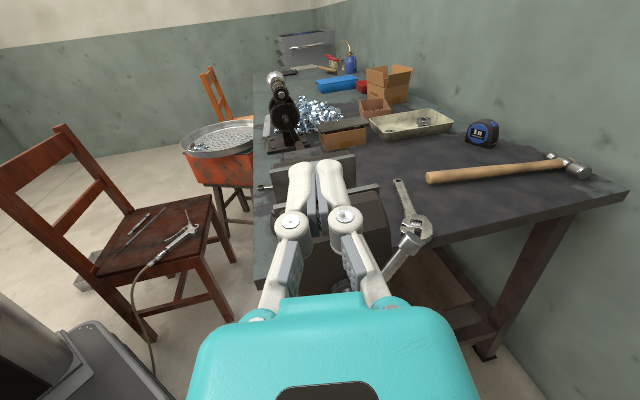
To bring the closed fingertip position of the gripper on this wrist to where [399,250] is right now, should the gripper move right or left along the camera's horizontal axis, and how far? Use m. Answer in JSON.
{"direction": "right", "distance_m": 0.074}

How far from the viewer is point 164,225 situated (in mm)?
1070

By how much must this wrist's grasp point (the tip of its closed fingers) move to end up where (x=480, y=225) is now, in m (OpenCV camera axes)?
(0.284, 0.051, 0.339)

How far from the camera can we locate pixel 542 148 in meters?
0.682

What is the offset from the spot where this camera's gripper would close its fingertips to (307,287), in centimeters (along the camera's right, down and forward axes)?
(-1.2, 10.2, 16.6)

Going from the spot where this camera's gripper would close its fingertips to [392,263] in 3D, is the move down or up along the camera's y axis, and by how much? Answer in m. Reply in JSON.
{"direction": "down", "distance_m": 0.065}

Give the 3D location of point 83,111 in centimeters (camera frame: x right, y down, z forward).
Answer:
(-253.6, -94.9, 279.4)

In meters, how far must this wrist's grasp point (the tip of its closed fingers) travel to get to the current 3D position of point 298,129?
0.839

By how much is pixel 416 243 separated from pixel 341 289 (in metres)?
0.106

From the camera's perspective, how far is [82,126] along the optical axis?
112.93 inches

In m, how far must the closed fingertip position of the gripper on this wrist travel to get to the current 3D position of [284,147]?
0.711

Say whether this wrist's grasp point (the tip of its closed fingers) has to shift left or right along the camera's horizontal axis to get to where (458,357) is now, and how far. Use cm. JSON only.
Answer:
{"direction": "right", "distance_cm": 2.8}

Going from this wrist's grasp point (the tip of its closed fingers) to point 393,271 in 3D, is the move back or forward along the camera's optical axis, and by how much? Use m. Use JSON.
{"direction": "forward", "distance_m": 0.126}

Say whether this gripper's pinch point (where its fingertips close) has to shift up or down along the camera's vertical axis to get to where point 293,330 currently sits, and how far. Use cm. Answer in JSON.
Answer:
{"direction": "down", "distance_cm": 3.4}

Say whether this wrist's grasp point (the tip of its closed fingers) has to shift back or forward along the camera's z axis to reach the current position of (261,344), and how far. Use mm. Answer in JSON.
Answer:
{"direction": "back", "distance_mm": 65}

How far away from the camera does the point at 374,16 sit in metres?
1.457

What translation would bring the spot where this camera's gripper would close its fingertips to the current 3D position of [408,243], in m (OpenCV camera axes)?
(0.079, 0.044, 0.109)

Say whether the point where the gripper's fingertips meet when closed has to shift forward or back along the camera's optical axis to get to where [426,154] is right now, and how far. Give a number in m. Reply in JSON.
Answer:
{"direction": "forward", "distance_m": 0.574}
